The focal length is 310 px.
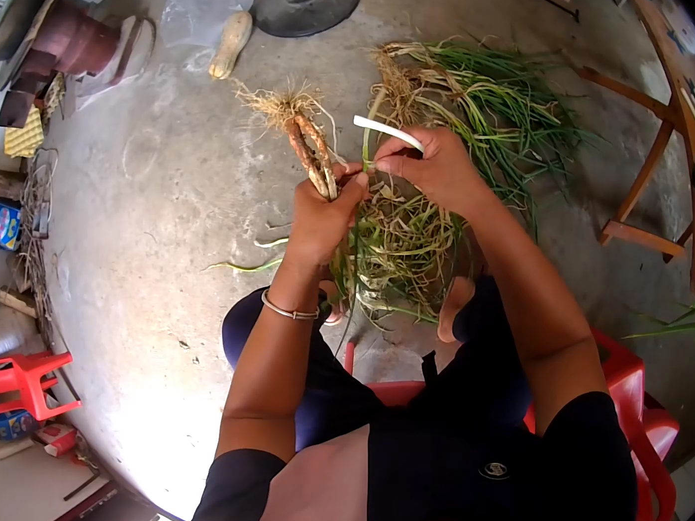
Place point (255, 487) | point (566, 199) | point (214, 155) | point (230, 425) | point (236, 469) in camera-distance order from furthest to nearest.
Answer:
point (214, 155) > point (566, 199) > point (230, 425) > point (236, 469) > point (255, 487)

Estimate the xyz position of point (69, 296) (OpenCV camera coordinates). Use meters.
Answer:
(-1.366, 0.168, 1.044)

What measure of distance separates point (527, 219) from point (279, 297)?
0.745m

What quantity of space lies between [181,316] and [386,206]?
761mm

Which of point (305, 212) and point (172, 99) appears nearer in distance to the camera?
point (305, 212)

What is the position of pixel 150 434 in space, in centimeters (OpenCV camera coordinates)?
(-88.6, 82.5, 103.1)

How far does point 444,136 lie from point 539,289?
0.172m

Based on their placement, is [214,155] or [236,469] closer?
[236,469]

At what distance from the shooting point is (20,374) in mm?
821

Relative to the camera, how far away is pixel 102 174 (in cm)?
98.4

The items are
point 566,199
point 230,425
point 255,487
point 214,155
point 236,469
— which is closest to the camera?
point 255,487

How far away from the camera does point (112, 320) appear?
1008mm

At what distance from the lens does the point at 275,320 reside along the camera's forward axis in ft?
1.018

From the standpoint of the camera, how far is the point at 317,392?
1.327ft

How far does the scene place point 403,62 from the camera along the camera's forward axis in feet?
2.564

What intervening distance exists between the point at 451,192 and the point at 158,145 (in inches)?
42.13

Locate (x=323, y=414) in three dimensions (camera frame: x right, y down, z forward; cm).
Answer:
(-2.9, 22.7, 41.0)

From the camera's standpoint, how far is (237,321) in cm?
39.2

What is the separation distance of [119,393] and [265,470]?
131.3 centimetres

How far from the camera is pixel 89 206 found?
3.295 ft

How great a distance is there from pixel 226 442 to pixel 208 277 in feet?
2.325

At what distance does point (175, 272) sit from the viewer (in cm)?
93.0
